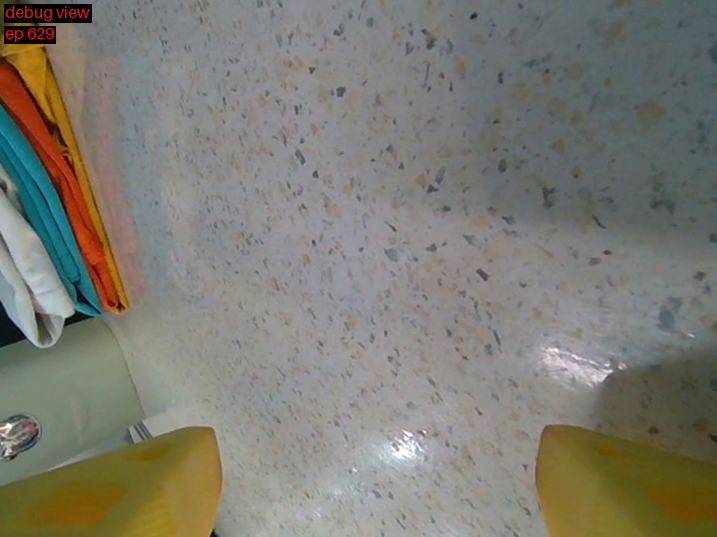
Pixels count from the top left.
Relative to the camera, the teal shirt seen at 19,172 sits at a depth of 373 mm.
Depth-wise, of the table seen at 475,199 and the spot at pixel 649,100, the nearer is the spot at pixel 649,100.
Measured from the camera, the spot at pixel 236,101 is 162 mm away.
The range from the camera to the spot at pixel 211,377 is 303 mm.
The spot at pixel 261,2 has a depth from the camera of 132 mm.
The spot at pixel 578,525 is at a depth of 77 mm.
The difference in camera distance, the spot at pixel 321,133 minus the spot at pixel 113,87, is -138 mm.
